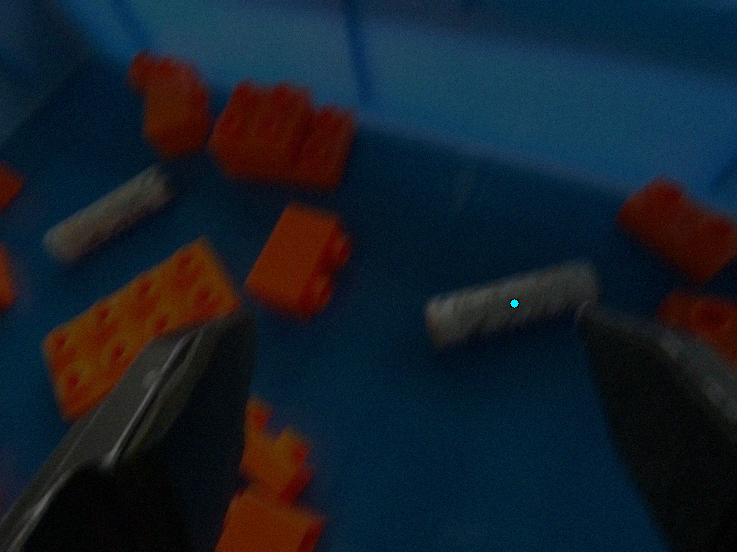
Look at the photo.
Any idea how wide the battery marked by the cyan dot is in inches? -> Close to 0.6 inches.
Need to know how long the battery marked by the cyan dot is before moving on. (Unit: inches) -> Around 1.9 inches, longest side.
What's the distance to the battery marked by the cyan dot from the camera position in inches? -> Its depth is about 4.9 inches.
